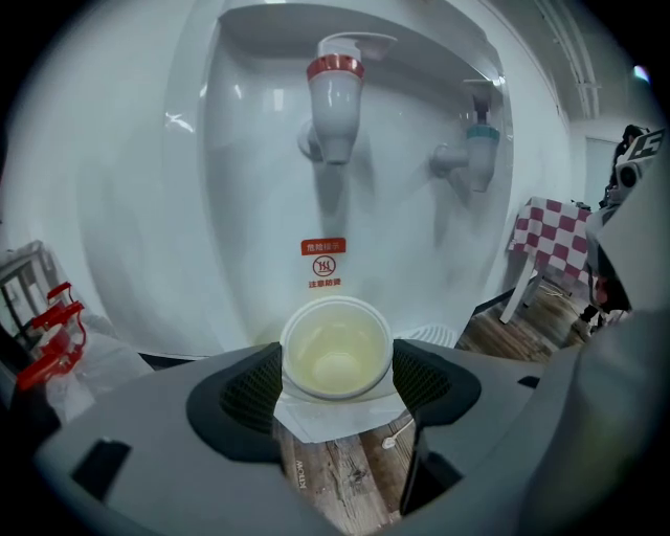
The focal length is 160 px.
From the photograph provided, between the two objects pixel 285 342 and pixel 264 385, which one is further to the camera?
pixel 285 342

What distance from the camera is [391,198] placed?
0.104 metres

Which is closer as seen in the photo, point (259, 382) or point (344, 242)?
point (259, 382)

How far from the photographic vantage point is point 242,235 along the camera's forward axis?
8.9cm

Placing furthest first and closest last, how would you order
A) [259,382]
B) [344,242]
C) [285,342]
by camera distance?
1. [344,242]
2. [285,342]
3. [259,382]

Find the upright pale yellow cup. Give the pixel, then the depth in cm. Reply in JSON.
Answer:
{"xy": [337, 344], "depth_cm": 9.8}

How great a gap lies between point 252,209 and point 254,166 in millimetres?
25

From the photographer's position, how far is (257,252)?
94 millimetres

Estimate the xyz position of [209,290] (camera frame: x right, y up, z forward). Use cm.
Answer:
(-9.2, -1.7, 9.8)

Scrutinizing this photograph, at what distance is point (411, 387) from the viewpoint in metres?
0.063

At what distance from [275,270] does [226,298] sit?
4.6 cm

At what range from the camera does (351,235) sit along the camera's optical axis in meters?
0.108

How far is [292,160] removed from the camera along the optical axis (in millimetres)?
78

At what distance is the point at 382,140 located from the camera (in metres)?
0.085

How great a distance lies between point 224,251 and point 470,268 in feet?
0.764

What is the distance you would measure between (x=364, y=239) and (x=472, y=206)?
0.395ft

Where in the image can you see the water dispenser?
[188,190]

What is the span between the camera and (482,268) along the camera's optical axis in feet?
0.474

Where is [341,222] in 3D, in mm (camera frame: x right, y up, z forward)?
(4, 30, 102)
